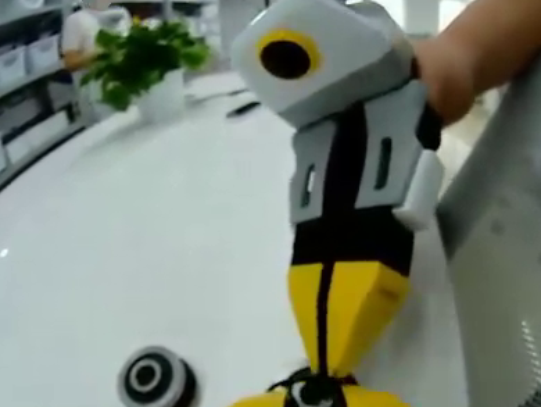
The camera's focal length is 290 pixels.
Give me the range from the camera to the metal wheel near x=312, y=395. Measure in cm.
Looks like 10.9 cm.

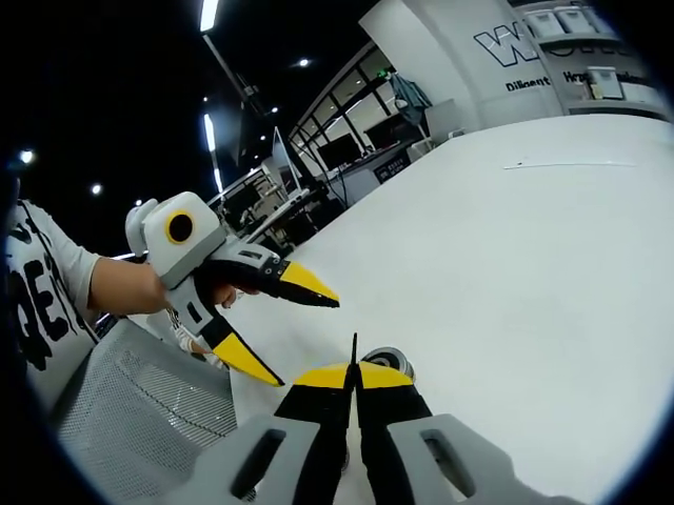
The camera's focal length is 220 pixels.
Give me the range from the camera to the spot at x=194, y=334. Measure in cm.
Looks like 13.0 cm.

